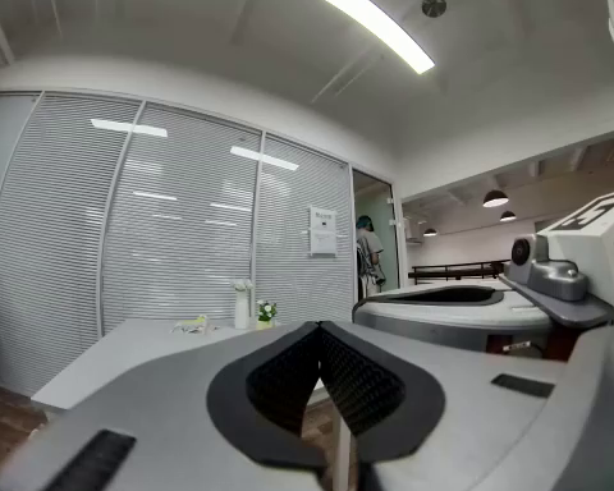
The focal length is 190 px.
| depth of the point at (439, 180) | 222.6 cm |
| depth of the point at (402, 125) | 268.7 cm |
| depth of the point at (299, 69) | 196.4 cm |
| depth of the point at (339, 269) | 204.4 cm |
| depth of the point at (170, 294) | 122.4 cm |
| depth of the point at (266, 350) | 7.9 cm |
